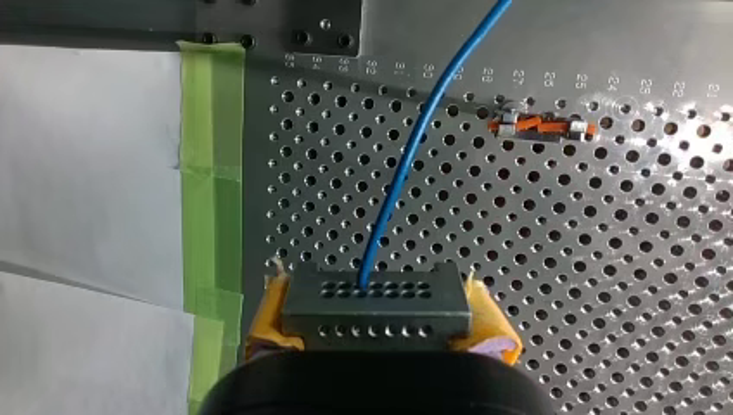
**the depth at pixel (322, 87)? Measure in mm. No need to be exact. Leave out the unit.**
375

**the depth at pixel (405, 99)? Measure in mm. No need to be exact. Leave out the unit.**
366

**the depth at pixel (102, 140)? Measure in mm. No need to be exact. Leave out the unit.**
419

